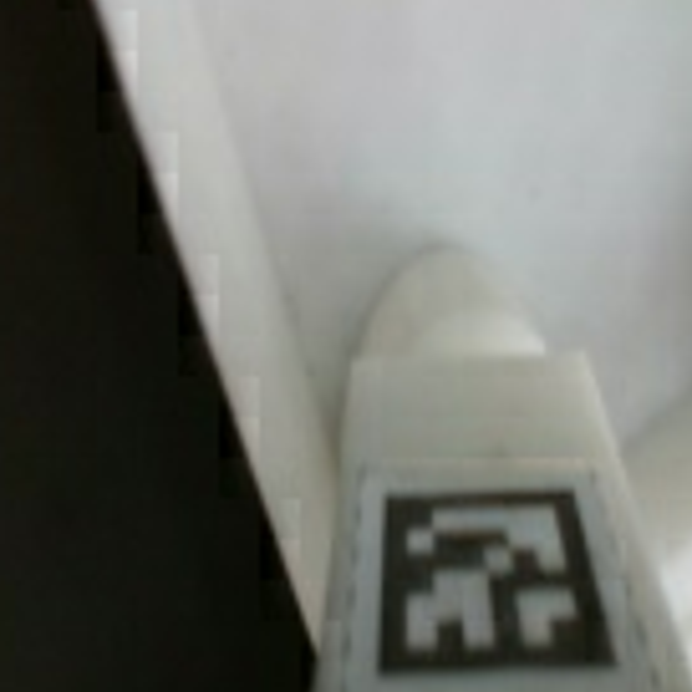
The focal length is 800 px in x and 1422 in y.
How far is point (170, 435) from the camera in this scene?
0.462 ft

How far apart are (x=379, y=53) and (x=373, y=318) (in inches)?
0.96

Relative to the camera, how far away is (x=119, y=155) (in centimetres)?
13.3

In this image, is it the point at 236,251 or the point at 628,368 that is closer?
the point at 236,251

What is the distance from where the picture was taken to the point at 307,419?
13.0 centimetres

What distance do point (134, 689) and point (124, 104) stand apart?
5.8cm

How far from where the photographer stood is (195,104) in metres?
0.115

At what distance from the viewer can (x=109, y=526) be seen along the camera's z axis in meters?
0.143

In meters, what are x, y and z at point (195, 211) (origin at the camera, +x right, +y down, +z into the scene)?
(-0.019, -0.010, 0.108)

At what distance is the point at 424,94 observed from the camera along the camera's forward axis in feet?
0.433

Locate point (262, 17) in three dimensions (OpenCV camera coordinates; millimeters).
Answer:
(-13, -29, 130)

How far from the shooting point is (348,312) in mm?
137

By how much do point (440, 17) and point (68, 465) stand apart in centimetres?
7.5

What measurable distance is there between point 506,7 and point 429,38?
0.042ft

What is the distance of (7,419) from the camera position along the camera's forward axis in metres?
0.140

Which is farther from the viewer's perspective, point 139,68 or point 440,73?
point 440,73

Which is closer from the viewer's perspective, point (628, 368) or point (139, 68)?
point (139, 68)

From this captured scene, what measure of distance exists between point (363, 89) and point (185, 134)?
0.035 meters

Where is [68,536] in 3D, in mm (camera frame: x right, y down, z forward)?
(-47, 19, 143)

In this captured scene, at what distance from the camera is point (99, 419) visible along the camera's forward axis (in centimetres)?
14.0
